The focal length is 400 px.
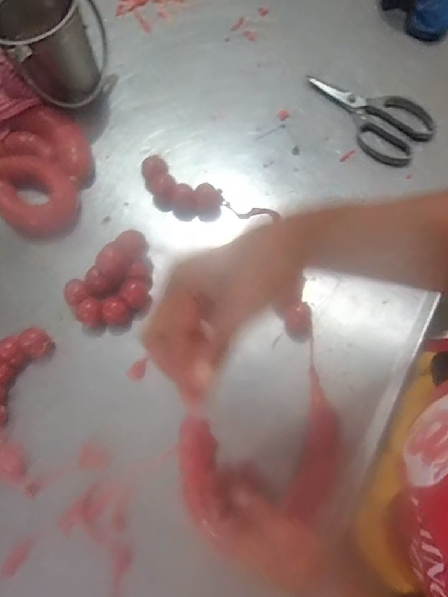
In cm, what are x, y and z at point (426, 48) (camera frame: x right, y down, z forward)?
(32.1, -39.4, 66.6)

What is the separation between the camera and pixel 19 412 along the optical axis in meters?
0.505

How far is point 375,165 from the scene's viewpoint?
590 mm

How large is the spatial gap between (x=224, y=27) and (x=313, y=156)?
25.9 cm

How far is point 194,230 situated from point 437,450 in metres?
0.404

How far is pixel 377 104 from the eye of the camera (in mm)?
613

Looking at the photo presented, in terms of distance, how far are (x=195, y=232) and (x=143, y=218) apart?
0.265ft

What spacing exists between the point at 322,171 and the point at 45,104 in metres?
0.410

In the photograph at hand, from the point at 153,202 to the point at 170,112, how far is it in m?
0.158

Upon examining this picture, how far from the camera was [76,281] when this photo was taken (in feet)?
1.753

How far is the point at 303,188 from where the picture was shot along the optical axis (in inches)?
23.24

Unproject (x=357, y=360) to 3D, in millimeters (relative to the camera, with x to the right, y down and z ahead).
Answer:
(168, 79, 505)

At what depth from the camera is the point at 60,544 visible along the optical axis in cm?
45.9

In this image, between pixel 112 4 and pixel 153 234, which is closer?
pixel 153 234

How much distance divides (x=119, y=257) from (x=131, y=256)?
16 millimetres

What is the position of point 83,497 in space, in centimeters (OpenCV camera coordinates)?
(-16.8, 23.8, 47.0)

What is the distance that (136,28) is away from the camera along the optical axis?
68.2cm

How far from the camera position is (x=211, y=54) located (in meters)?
0.662

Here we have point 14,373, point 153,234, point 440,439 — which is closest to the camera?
point 440,439

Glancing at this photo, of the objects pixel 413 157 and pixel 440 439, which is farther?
pixel 413 157

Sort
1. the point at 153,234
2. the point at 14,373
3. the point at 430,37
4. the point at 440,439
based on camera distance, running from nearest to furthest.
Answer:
the point at 440,439 < the point at 14,373 < the point at 153,234 < the point at 430,37

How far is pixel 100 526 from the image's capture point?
45.7cm

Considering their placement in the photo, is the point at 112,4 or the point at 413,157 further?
the point at 112,4
